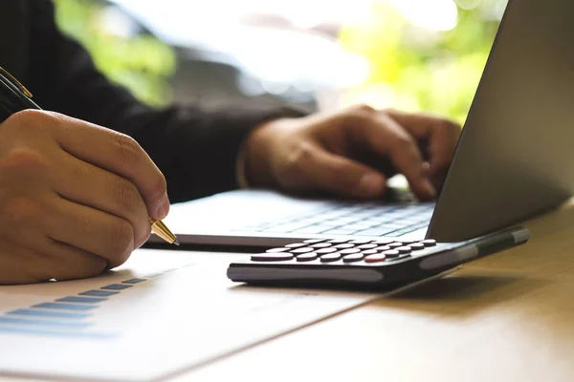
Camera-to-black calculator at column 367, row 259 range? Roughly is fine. 53 cm.
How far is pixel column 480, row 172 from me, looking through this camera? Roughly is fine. 58 cm.
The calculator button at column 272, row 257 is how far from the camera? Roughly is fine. 55 cm.
